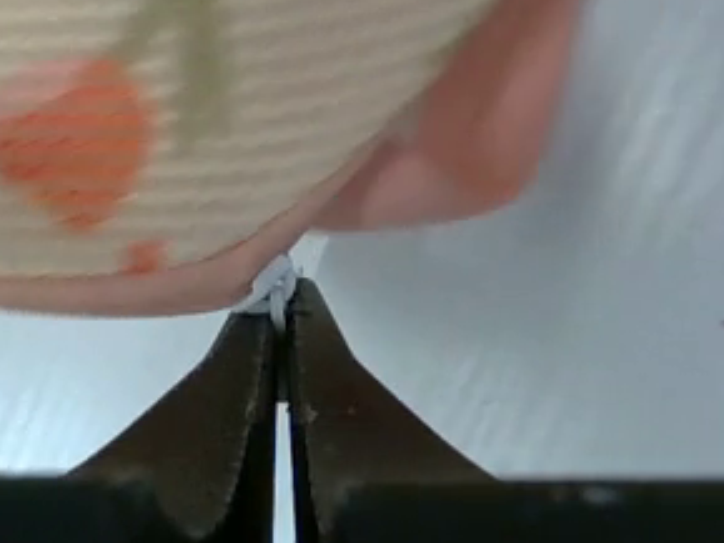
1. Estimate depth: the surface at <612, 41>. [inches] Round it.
6 in
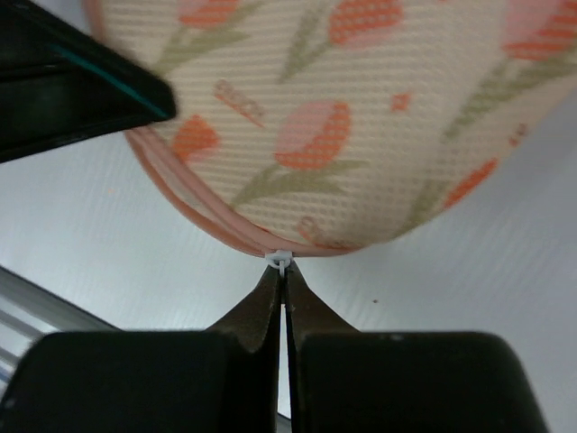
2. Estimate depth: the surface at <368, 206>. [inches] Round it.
5 in
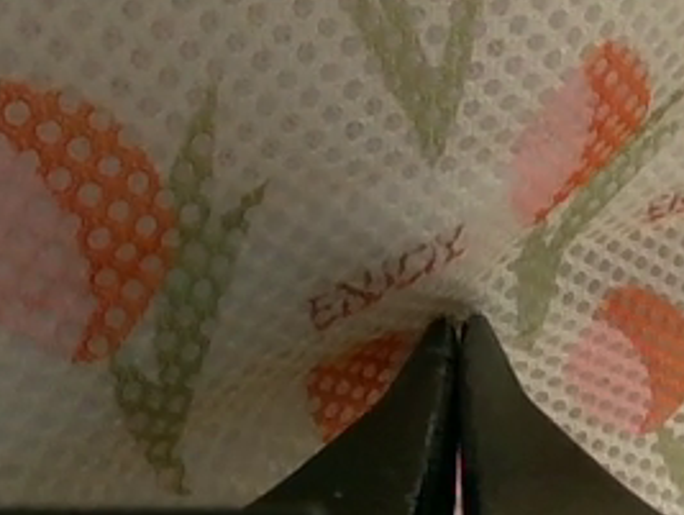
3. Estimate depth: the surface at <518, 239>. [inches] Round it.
6 in
